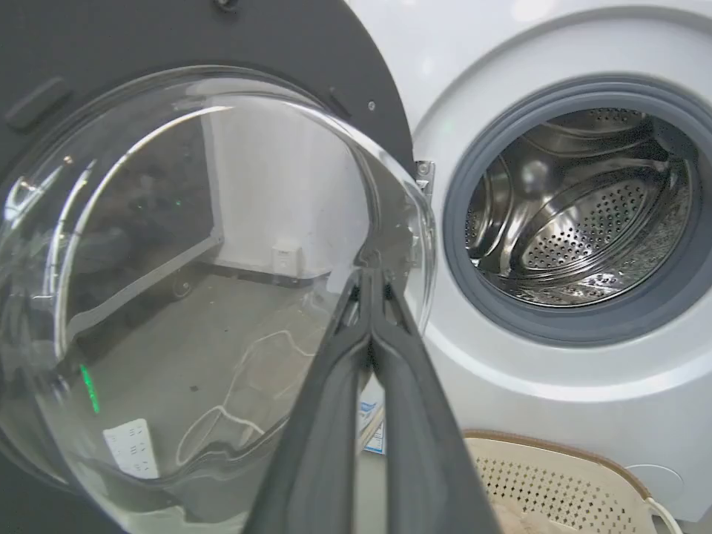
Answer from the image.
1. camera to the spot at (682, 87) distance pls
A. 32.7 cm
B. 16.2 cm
A
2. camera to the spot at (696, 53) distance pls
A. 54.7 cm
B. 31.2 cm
B
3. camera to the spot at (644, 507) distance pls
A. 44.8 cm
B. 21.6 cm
A
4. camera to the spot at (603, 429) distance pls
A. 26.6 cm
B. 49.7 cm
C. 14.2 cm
B
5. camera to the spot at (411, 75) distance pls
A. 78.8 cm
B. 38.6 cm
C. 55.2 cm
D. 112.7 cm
B
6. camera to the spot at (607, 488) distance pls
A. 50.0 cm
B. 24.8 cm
A
